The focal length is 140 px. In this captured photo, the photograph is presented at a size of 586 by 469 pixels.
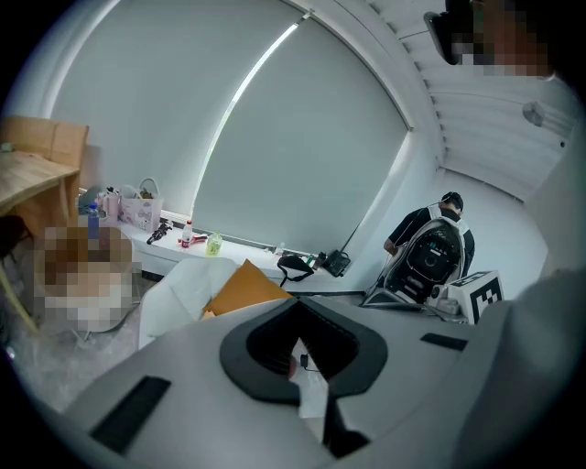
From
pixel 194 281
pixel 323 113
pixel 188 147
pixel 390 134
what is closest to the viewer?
pixel 194 281

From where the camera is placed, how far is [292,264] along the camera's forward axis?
1.301 m

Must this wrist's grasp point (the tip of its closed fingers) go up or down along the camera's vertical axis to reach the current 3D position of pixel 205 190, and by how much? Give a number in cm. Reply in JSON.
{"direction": "up", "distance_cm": 37.7}

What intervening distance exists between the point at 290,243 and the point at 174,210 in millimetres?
1061

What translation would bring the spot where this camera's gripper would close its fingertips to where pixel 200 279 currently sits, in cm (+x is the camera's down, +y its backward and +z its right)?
(17.8, -51.8, -51.3)

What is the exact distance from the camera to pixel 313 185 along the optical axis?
3.791 feet

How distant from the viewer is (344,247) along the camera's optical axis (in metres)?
1.739

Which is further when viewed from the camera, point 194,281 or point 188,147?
point 188,147

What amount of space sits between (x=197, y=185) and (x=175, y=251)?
492mm

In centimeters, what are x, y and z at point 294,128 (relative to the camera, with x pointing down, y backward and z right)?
(-79.5, -87.0, -0.9)

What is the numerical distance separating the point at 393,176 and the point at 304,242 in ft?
4.376

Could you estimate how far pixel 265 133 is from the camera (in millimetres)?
821

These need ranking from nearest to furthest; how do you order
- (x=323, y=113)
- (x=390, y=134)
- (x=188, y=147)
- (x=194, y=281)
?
(x=194, y=281) → (x=188, y=147) → (x=323, y=113) → (x=390, y=134)

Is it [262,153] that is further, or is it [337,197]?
[337,197]

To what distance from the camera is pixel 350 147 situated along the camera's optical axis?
3.591ft

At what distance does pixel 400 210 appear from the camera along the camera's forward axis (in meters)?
1.506

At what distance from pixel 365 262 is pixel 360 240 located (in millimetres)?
352

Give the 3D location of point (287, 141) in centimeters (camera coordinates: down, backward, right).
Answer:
(-69.8, -90.0, -6.3)

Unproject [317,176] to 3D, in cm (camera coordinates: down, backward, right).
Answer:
(-51.5, -112.6, 18.6)

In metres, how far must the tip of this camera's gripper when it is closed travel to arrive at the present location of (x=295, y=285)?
1.341

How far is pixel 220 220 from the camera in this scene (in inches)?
38.65

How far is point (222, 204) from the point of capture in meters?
0.936

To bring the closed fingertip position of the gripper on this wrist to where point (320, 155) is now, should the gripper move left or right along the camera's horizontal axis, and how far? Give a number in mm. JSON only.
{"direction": "right", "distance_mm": 194}

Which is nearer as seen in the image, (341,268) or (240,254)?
(240,254)

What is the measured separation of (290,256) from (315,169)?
832 mm

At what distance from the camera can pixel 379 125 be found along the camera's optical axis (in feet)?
3.508

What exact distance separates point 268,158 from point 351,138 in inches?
30.85
